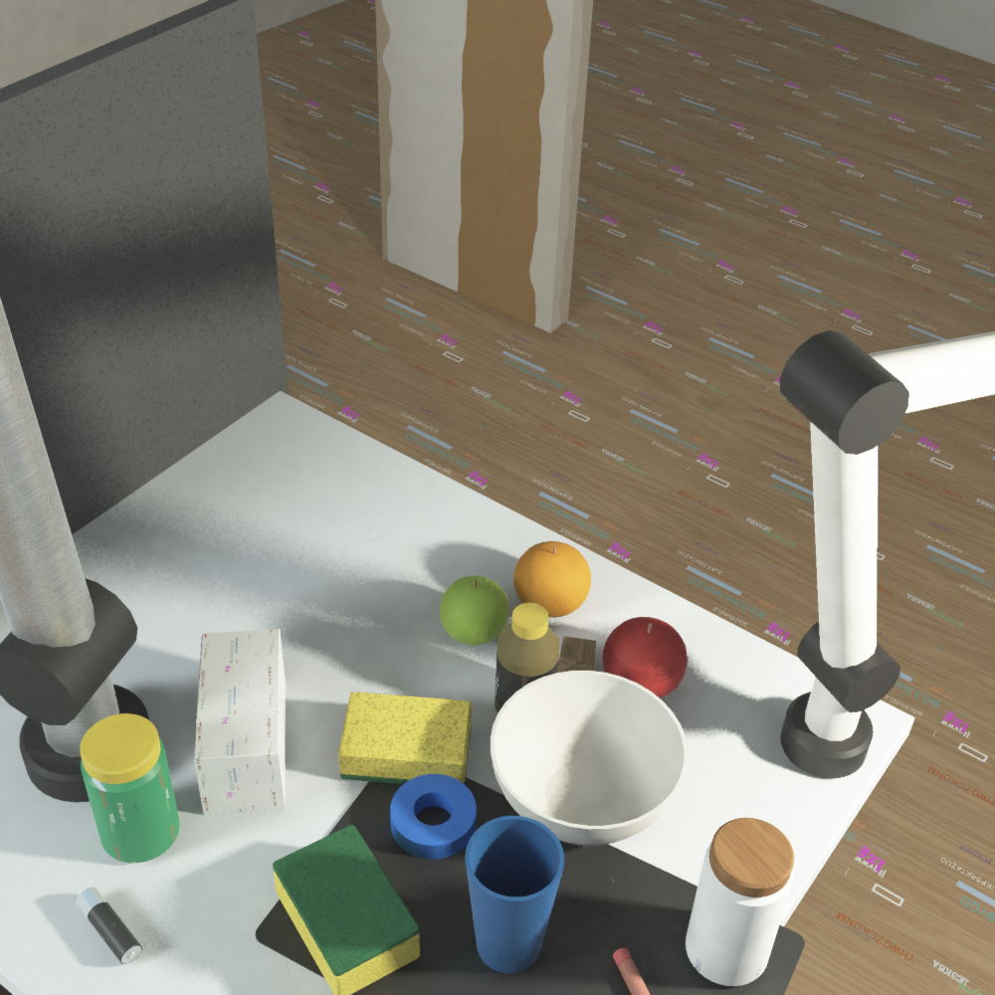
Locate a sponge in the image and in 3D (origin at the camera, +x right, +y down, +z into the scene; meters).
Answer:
[346, 910], at (-0.111, 0.304, 1.017)

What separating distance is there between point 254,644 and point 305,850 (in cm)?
19.3

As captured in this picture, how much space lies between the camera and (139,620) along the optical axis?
1281 mm

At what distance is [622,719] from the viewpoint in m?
1.168

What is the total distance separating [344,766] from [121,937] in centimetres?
21.8

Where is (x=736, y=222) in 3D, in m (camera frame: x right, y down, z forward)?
(0.565, -0.649, 3.264)

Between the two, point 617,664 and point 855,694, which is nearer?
point 855,694

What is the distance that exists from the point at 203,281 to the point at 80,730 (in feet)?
1.576

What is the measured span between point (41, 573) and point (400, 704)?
0.326 m

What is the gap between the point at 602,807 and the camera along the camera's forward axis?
3.723ft

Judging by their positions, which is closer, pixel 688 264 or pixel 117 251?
pixel 117 251

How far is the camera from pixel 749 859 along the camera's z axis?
0.951 metres

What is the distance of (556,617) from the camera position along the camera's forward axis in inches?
51.21

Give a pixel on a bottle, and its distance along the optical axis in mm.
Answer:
(524, 652), 1148 mm

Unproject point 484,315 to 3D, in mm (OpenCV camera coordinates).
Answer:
(-29, -386, 2943)

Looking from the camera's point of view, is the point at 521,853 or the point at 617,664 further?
the point at 617,664

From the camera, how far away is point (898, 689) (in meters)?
2.203

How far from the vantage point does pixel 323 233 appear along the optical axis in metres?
3.170

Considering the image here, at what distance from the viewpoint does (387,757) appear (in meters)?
1.129
